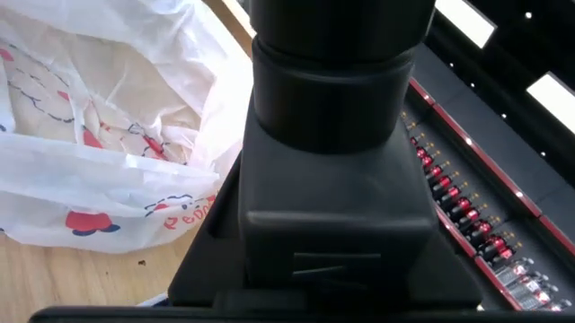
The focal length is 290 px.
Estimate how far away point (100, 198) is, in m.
0.18
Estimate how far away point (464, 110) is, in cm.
201.6
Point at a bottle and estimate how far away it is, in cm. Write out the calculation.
Pixel: (516, 270)
Endpoints: (499, 280), (533, 261)
Span in the image = sqrt((533 - 499)**2 + (280 - 261)**2) = 39 px
Actual span ~ 21.4 cm
Depth = focal length * actual span / span in the image = 290 * 21.4 / 39 = 159.1 cm
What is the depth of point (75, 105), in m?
0.26
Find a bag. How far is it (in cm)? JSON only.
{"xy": [127, 71], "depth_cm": 35.7}
